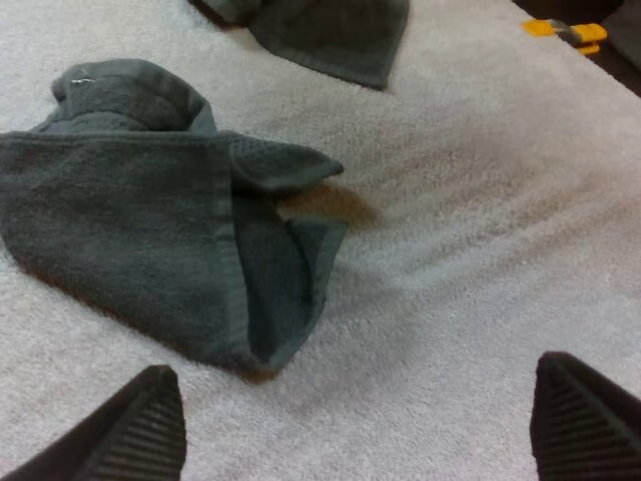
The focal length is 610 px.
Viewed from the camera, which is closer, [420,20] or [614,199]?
[614,199]

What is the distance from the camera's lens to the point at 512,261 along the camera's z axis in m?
0.45

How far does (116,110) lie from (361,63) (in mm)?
259

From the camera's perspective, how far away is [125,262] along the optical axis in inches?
14.05

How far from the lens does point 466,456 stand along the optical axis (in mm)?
343

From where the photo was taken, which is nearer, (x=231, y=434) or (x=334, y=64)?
(x=231, y=434)

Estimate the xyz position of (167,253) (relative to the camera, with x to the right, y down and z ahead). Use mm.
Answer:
(-99, 1, 364)

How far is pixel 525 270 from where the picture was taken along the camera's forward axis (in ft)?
1.47

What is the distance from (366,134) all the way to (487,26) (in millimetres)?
275

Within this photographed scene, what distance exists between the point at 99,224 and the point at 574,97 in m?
0.49

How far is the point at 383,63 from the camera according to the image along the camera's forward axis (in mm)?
582

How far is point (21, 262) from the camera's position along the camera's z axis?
0.36m

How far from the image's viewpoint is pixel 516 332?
0.41 m

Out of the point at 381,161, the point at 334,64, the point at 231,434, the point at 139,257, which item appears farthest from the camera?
the point at 334,64

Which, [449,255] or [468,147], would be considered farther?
[468,147]

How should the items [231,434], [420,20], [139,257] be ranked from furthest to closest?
1. [420,20]
2. [139,257]
3. [231,434]

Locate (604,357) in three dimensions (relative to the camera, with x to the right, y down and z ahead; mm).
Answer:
(182, 71, 413)

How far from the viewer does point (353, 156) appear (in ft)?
1.61

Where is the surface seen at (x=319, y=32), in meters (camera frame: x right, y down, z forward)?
(-0.012, -0.206, 0.575)

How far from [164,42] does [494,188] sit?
31.0 centimetres

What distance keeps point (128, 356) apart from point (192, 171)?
0.11 metres

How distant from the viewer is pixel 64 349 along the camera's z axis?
1.089ft

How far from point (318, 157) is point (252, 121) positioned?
8.0 cm
